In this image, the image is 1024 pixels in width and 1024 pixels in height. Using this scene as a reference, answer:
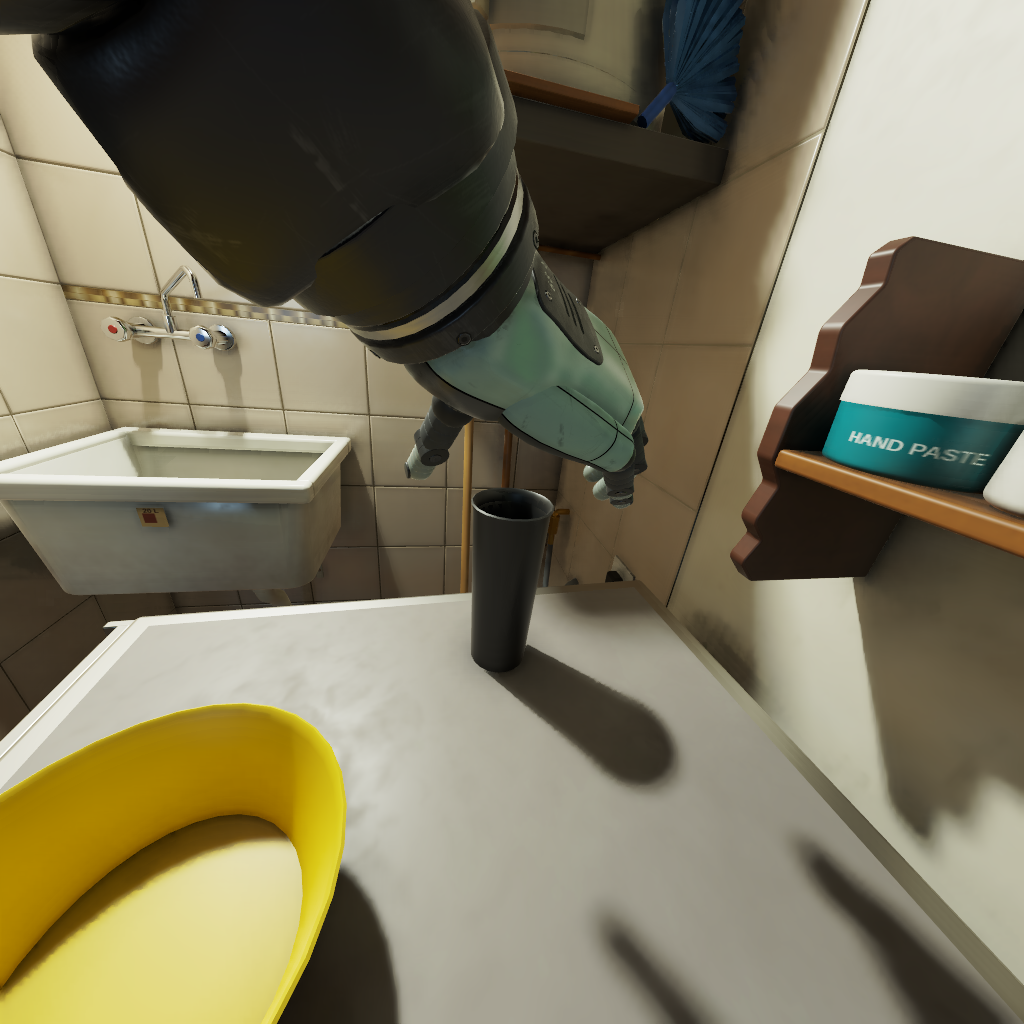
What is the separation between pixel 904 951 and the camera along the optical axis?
20.7 centimetres

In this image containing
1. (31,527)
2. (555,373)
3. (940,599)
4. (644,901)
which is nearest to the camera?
(555,373)

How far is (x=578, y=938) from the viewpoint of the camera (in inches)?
7.84

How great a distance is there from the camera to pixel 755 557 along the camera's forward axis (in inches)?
11.57

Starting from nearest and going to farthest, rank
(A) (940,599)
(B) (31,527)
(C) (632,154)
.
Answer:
(A) (940,599)
(C) (632,154)
(B) (31,527)

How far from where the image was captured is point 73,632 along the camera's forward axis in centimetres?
77.8

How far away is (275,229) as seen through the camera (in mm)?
60

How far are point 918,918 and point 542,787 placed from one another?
9.16 inches

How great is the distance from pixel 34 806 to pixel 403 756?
0.188 meters

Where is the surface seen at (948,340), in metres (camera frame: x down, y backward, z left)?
(-0.114, -0.242, -0.291)

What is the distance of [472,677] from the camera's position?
0.349 m

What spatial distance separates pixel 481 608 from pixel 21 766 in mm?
328

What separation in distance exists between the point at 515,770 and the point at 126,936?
218 millimetres

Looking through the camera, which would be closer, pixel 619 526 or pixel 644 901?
pixel 644 901

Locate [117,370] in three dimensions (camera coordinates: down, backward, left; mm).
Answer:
(-320, -822, 892)

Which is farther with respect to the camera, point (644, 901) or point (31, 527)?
point (31, 527)

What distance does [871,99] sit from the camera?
0.331 meters

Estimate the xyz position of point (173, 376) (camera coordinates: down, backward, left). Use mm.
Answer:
(-315, -846, 788)

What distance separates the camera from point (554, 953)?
19.3 cm

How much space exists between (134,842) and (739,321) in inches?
28.39

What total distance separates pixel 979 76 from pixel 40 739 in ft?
2.747

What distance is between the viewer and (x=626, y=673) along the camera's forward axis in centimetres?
37.1

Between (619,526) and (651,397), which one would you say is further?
(619,526)
